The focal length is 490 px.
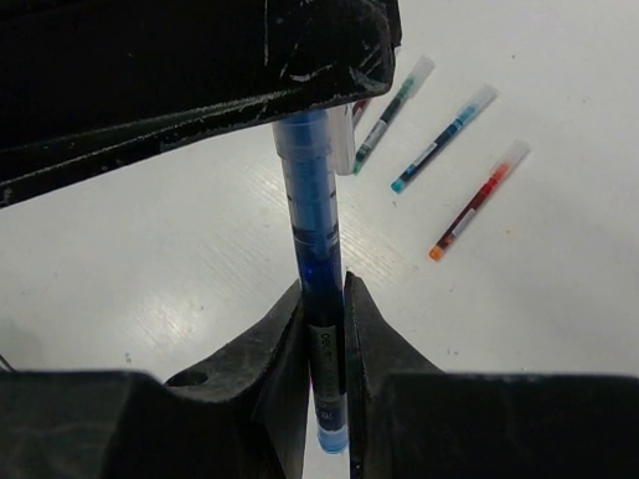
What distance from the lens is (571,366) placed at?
0.41 meters

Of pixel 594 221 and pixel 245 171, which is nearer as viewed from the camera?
pixel 594 221

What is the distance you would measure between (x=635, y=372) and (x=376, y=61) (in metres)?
0.44

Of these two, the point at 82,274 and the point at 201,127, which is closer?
the point at 201,127

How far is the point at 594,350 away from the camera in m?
0.40

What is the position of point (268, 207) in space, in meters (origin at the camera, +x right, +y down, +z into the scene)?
(-0.050, -0.031, 0.481)

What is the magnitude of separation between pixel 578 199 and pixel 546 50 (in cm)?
15.7

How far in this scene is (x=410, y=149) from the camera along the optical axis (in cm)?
47.1

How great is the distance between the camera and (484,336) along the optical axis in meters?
0.42

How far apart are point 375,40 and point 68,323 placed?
0.51 m

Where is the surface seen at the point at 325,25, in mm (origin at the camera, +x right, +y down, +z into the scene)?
(1, -29, 65)

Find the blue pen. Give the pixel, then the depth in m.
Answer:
(309, 192), 0.103 m

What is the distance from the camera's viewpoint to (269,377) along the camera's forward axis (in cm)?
7.8

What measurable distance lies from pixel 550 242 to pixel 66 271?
1.541 ft

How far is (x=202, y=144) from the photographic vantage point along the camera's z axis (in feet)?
1.67

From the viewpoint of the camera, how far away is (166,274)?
48.4 cm

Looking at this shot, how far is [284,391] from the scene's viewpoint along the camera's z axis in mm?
83

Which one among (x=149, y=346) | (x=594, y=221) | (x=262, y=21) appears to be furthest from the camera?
(x=149, y=346)
